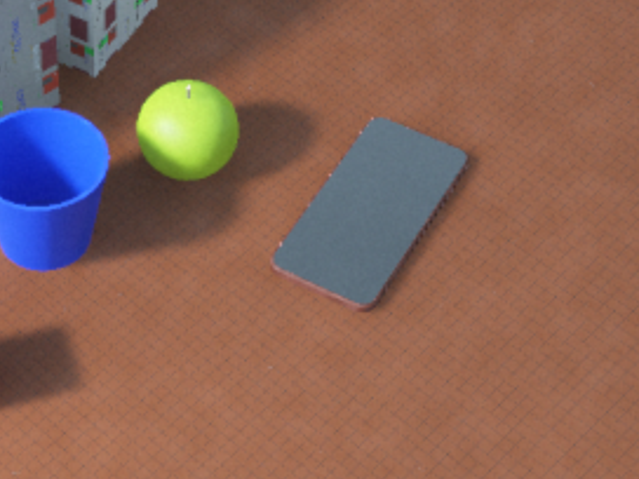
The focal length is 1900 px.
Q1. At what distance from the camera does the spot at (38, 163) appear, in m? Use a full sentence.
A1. Seen from the camera, the spot at (38, 163) lies at a depth of 1.27 m.

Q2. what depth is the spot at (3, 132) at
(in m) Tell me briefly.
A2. The scene depth at the spot at (3, 132) is 1.24 m.

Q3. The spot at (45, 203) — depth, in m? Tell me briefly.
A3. The depth of the spot at (45, 203) is 1.29 m.

